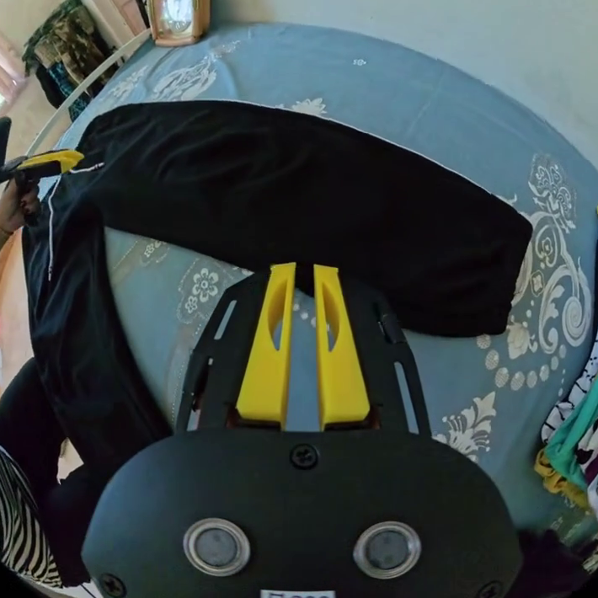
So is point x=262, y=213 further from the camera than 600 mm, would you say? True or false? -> false
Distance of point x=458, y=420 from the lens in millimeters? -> Maybe 194 mm.
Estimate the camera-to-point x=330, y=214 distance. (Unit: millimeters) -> Depth: 252 mm.
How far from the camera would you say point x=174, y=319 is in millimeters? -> Roughly 271 mm from the viewpoint.
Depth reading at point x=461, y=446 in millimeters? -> That's 188 mm.
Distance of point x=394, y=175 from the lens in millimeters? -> Depth: 246 mm.
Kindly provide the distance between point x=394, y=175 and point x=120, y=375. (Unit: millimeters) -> Estimated: 440 mm.
